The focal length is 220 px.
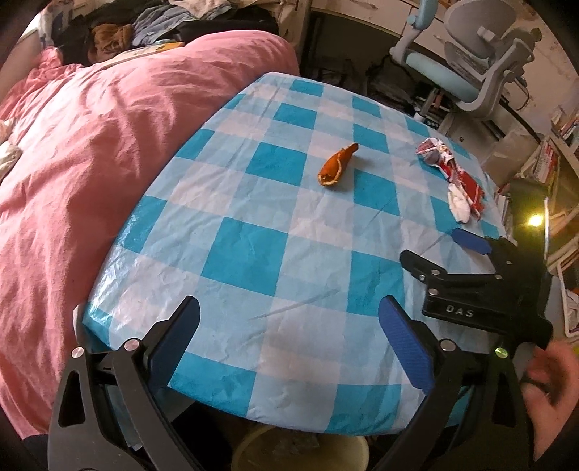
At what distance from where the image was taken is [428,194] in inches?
9.52

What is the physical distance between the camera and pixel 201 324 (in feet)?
0.431

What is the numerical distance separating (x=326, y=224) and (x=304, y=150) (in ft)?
0.321

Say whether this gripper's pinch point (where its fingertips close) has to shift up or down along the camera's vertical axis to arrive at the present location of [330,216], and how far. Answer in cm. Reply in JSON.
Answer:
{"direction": "up", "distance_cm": 5.3}

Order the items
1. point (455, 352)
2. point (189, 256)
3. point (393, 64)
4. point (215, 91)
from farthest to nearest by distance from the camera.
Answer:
point (393, 64) → point (215, 91) → point (189, 256) → point (455, 352)

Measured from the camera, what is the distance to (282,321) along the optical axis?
143mm

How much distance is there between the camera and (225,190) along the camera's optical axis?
0.190 meters

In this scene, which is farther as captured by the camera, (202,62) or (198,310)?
(202,62)

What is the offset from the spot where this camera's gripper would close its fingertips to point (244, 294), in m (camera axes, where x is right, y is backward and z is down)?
(-0.030, -0.018, 0.005)

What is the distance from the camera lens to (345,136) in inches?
10.53

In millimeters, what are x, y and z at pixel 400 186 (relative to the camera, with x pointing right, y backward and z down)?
(133, -237, -59)

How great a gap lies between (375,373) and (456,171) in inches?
10.39

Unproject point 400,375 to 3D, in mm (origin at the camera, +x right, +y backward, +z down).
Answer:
(86, -130, 107)

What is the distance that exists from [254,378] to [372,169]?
0.790 feet

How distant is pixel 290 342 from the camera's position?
5.37 inches

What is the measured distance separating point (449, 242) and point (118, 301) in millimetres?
324

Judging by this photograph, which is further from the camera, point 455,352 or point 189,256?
point 189,256

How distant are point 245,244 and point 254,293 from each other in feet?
0.127

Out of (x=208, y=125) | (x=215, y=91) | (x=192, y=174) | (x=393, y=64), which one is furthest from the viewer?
(x=393, y=64)

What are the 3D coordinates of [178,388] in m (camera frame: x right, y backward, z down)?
(-0.072, -0.108, 0.100)

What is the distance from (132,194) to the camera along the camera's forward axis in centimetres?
16.6

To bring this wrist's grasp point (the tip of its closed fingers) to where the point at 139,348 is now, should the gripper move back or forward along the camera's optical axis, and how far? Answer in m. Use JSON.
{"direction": "back", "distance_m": 0.069}

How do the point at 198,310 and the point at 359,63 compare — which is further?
the point at 359,63

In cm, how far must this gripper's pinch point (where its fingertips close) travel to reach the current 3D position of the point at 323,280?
4.3

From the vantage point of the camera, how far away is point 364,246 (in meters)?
0.186

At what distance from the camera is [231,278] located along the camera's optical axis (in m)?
0.152

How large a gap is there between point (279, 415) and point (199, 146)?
0.824ft
